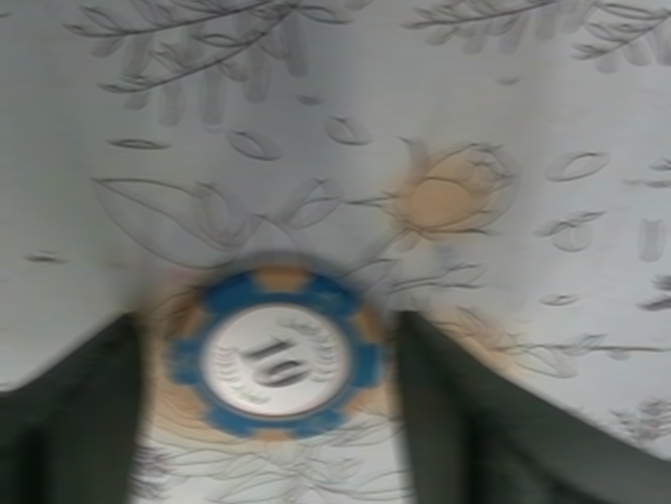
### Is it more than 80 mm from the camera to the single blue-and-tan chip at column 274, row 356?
yes

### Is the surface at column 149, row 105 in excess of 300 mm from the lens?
no

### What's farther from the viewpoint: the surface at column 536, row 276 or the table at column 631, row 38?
the surface at column 536, row 276

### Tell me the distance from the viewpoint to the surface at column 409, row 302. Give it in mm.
approximately 151 mm

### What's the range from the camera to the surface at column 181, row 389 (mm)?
approximately 155 mm

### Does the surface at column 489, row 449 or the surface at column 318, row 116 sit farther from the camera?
the surface at column 318, row 116

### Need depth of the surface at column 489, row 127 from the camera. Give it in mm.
approximately 134 mm

